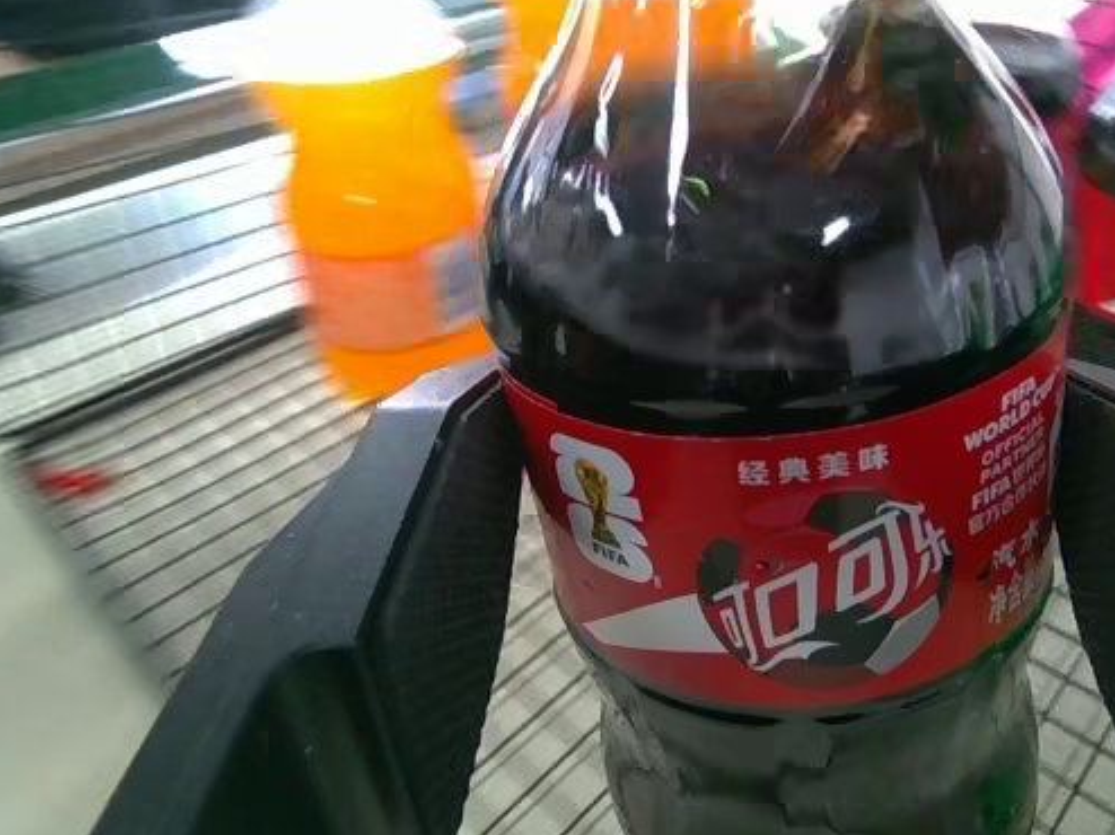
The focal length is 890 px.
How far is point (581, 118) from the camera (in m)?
0.08
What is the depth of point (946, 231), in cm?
7.1
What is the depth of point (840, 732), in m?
0.09
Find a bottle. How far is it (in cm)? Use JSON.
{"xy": [849, 560], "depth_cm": 7.4}
